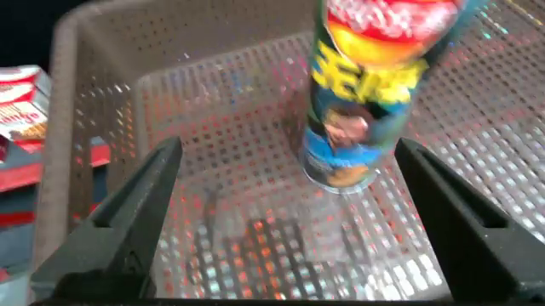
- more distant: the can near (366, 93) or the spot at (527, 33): The spot at (527, 33)
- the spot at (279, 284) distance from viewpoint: 21.7 centimetres
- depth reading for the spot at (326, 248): 22.9 centimetres
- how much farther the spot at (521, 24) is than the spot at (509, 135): 7.4 centimetres
